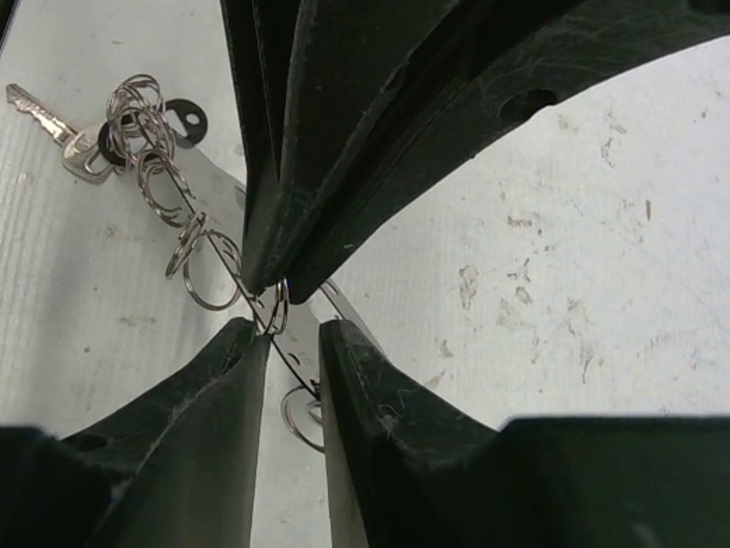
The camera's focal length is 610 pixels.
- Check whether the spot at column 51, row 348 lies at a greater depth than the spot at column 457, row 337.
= no
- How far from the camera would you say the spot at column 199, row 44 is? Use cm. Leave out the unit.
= 26.8
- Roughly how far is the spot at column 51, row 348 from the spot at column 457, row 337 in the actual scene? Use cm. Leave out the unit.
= 17.6
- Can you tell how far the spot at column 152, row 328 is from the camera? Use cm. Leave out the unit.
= 23.2
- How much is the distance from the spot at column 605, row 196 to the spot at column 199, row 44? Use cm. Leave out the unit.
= 23.7
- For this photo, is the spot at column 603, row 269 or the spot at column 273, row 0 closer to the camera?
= spot at column 273, row 0
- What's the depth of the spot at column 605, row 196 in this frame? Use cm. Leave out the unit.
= 35.7
